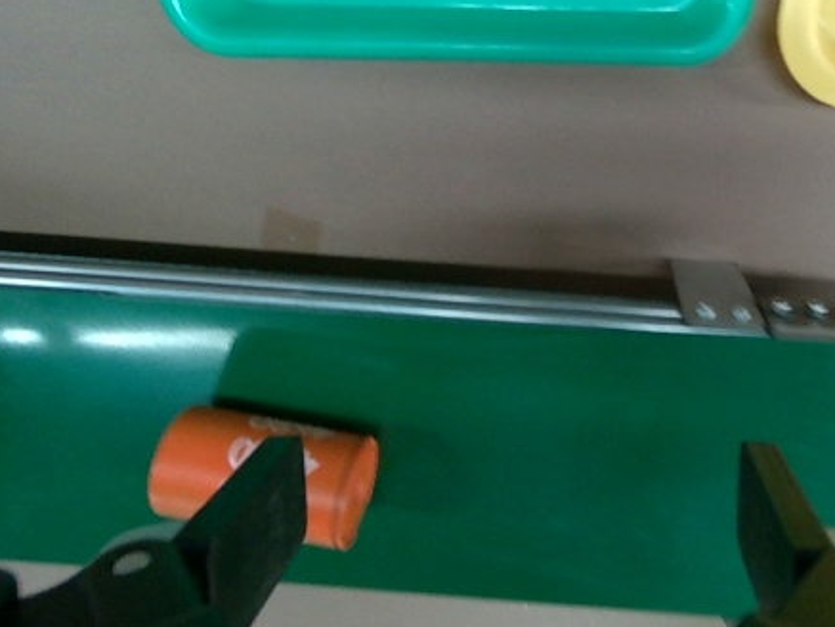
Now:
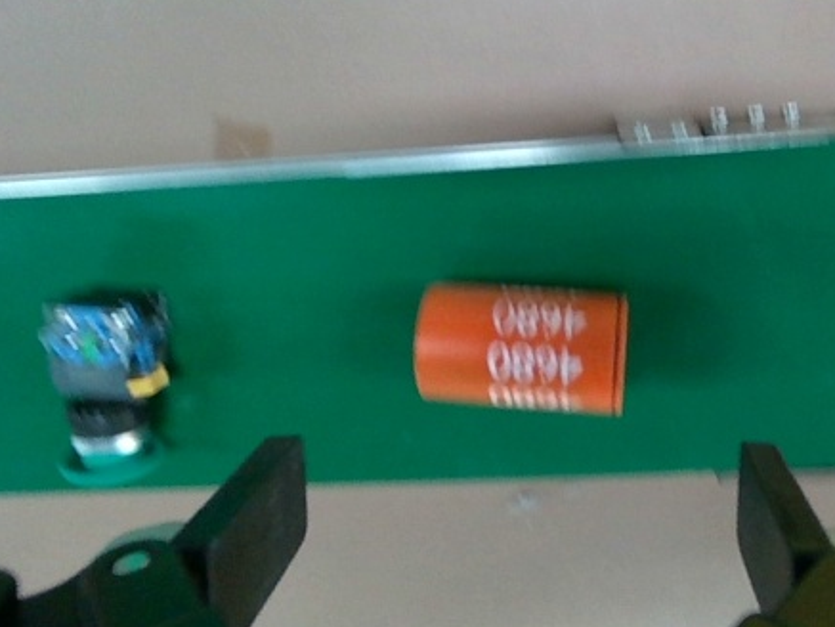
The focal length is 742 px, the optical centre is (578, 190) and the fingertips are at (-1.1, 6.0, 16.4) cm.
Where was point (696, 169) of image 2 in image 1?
[752, 349]
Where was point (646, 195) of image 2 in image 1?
[701, 368]
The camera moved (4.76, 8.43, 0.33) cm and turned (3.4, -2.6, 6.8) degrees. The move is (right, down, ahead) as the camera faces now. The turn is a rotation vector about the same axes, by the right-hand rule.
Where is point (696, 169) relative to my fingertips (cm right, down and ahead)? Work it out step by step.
In image 1: (752, 349)
Lens distortion: small
Without the rotation = (752, 349) rotated by (-3.4, 2.6, -6.8) degrees = (811, 373)
Parallax in y = 373 − 169 = 204 px
Pixels from centre = 373 − 190 = 183 px
Depth = (focal length × move down − pixels from centre × move ahead) / parallax = (742 × 8.43 − 183 × 0.33) / 204 = (6255.06 − 60.39) / 204 = 6194.67 / 204 = 30.4 cm
Right of the camera = (x − centre x) × depth / focal length = (696 − 578) × 30.4 / 742 = 4.8 cm
Down from the camera = (y − centre y) × depth / focal length = (169 − 190) × 30.4 / 742 = -0.9 cm
From the fingertips = (right, down, depth) − fingertips = (4.8, -0.9, 30.4) − (-1.1, 6.0, 16.4) = (5.9, -6.9, 14.0) cm
Between the fingers? no
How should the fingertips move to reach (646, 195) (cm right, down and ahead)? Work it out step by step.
In image 1: (701, 368)
Lens distortion: small
Without the rotation = (701, 368) rotated by (-3.4, 2.6, -6.8) degrees = (761, 399)
Parallax in y = 399 − 195 = 204 px
Pixels from centre = 399 − 190 = 209 px
Depth = (focal length × move down − pixels from centre × move ahead) / parallax = (742 × 8.43 − 209 × 0.33) / 204 = (6255.06 − 68.97) / 204 = 6186.09 / 204 = 30.3 cm
Right of the camera = (x − centre x) × depth / focal length = (646 − 578) × 30.3 / 742 = 2.8 cm
Down from the camera = (y − centre y) × depth / focal length = (195 − 190) × 30.3 / 742 = 0.2 cm
From the fingertips = (right, down, depth) − fingertips = (2.8, 0.2, 30.3) − (-1.1, 6.0, 16.4) = (3.9, -5.8, 13.9) cm
Between the fingers? no
